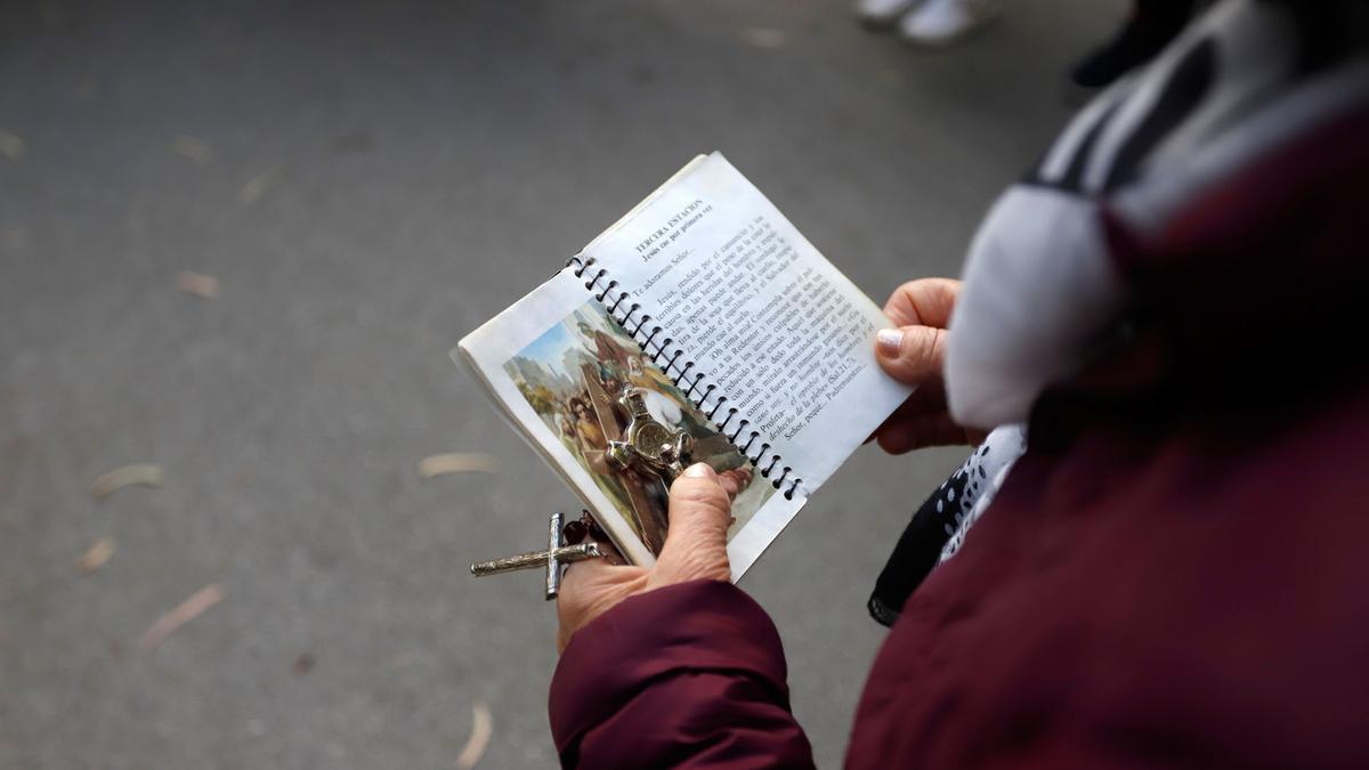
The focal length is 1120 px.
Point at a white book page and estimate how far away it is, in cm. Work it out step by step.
Position in the image: (751, 319)
Opposite edges: (644, 202), (860, 443)
Apparent span = √((860 − 644)² + (443 − 202)²) = 324 px
Real span ≈ 14.6 cm
Distance from the camera = focal length × real span ÷ apparent span = 1120 × 14.6 ÷ 324 = 50.5 cm
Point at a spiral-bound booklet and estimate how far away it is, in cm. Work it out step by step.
Position in the image: (690, 362)
Opposite edges: (456, 358), (871, 349)
Apparent span = √((871 − 456)² + (358 − 349)²) = 415 px
Real span ≈ 18.2 cm
Distance from the camera = focal length × real span ÷ apparent span = 1120 × 18.2 ÷ 415 = 49.1 cm
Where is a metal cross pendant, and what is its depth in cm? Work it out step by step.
Position in the image: (543, 558)
Opposite edges: (472, 574), (597, 544)
Apparent span = √((597 − 472)² + (574 − 544)²) = 129 px
Real span ≈ 5.3 cm
Distance from the camera = focal length × real span ÷ apparent span = 1120 × 5.3 ÷ 129 = 46.0 cm
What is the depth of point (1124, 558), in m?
0.297
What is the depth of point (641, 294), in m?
0.491
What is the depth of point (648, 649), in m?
0.408
